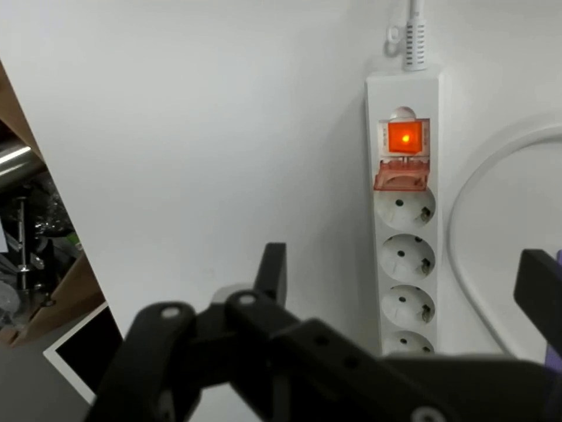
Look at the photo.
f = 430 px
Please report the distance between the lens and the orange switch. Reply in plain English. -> 0.292 metres, roughly.
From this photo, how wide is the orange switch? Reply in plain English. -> roughly 0.022 metres
